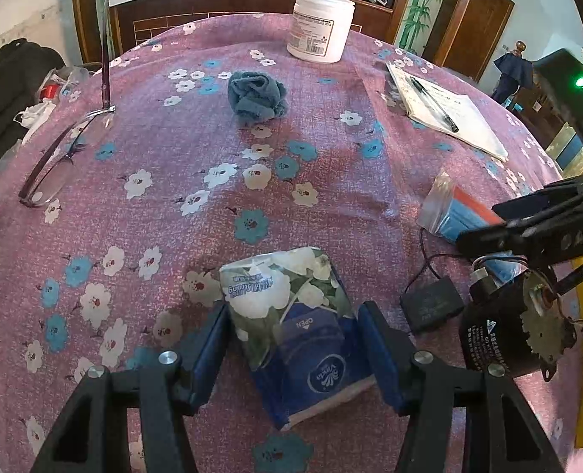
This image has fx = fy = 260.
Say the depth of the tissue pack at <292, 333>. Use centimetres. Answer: Around 9.8 centimetres
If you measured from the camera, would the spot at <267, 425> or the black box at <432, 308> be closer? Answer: The spot at <267, 425>
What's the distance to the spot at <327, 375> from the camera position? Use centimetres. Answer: Around 9.2 centimetres
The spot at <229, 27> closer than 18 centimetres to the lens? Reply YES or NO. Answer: NO
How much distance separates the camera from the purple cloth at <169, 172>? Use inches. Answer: Around 6.7 inches
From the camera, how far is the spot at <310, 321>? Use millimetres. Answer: Around 103 millimetres
